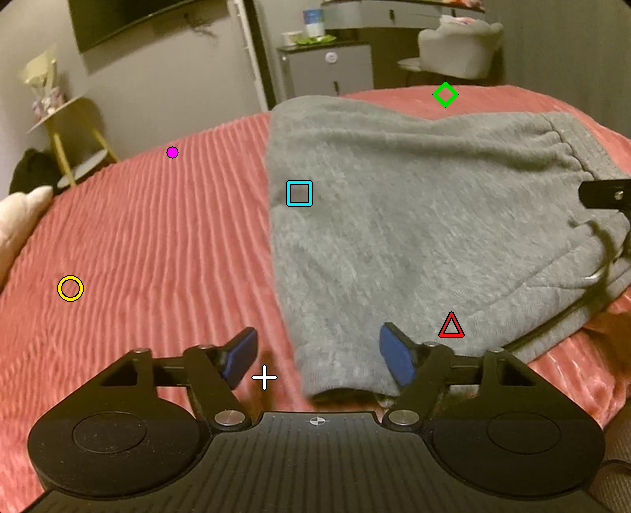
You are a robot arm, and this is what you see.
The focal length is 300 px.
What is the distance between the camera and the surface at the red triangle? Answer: Around 14.9 centimeters.
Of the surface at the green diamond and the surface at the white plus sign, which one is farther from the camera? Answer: The surface at the green diamond, by depth.
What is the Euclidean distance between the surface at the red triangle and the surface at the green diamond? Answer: It's about 53.7 centimeters.
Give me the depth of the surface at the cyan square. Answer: Estimated at 22.0 centimeters.
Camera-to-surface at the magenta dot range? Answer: Approximately 44.8 centimeters.
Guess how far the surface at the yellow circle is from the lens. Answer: Around 26.7 centimeters.
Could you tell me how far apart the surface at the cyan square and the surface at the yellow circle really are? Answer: approx 29.9 centimeters
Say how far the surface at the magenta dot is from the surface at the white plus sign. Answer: 43.8 centimeters or so.
